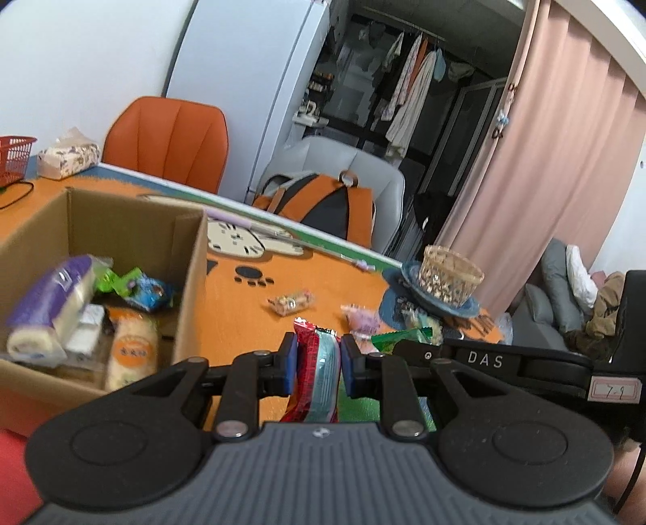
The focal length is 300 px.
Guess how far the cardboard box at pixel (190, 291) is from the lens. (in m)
The depth is 0.166 metres.
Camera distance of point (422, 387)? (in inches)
Approximately 3.6 inches.
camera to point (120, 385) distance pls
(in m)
Maybe 0.149 metres.
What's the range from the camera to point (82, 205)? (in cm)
Looks like 21.4 centimetres.
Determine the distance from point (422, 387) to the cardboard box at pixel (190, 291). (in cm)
Approximately 13.6 centimetres.
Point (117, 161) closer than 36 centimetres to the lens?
No
